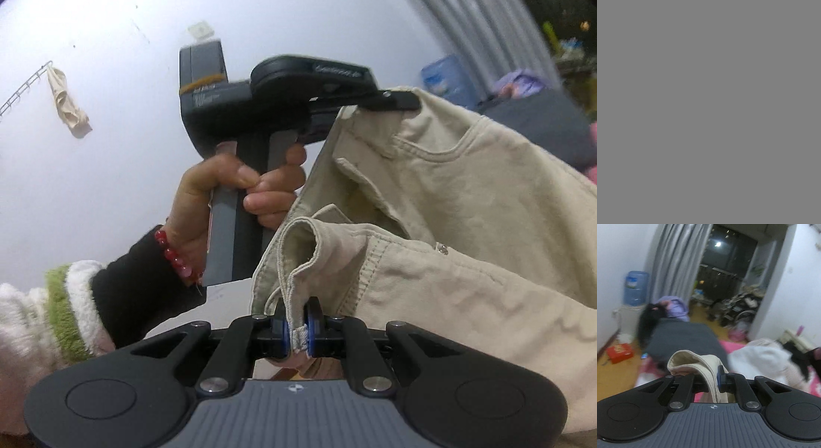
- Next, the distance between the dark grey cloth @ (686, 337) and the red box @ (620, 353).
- 89.6 centimeters
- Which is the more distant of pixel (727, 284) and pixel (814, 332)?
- Pixel (727, 284)
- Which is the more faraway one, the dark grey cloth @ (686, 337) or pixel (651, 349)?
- The dark grey cloth @ (686, 337)
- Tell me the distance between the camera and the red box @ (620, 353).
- 97.7 centimeters
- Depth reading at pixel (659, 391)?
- 7.3 centimeters
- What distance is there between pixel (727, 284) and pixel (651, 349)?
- 307.6 centimeters
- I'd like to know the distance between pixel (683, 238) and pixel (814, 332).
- 217.6 centimeters
